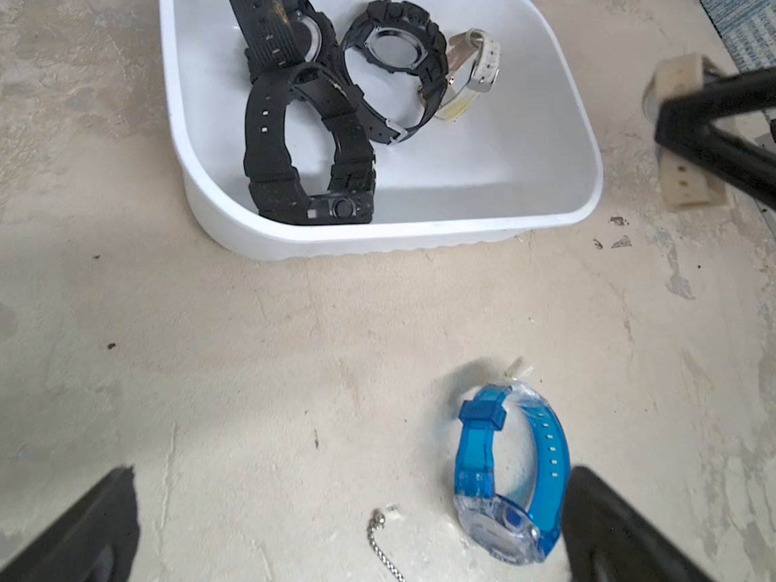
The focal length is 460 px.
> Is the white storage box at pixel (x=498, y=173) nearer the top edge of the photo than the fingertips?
yes
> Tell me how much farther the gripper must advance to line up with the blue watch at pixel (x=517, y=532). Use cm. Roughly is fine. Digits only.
6
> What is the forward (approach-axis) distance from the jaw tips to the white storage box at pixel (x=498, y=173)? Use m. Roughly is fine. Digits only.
0.24
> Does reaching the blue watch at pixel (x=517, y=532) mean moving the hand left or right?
right
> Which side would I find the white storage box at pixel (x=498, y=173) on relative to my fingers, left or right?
right
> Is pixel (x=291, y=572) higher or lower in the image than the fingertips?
lower
